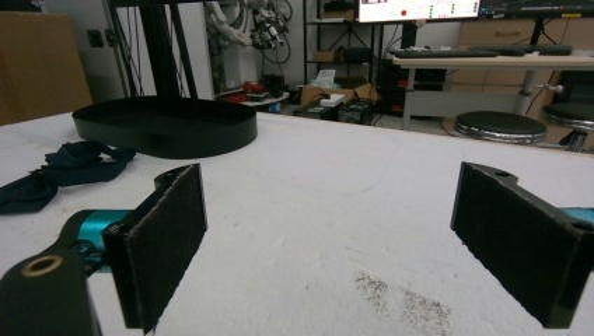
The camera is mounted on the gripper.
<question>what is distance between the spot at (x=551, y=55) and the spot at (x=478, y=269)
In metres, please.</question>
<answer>About 1.69 metres</answer>
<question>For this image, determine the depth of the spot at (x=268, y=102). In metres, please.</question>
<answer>About 2.46 metres</answer>
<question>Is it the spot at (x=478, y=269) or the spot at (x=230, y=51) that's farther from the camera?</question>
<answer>The spot at (x=230, y=51)</answer>
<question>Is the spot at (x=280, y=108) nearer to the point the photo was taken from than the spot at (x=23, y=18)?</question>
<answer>No</answer>
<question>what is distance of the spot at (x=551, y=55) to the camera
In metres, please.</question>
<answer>About 1.37 metres</answer>
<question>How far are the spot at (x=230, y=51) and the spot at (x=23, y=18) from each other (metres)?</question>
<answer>About 1.63 metres</answer>
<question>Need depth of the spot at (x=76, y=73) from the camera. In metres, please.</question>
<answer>About 1.71 metres</answer>
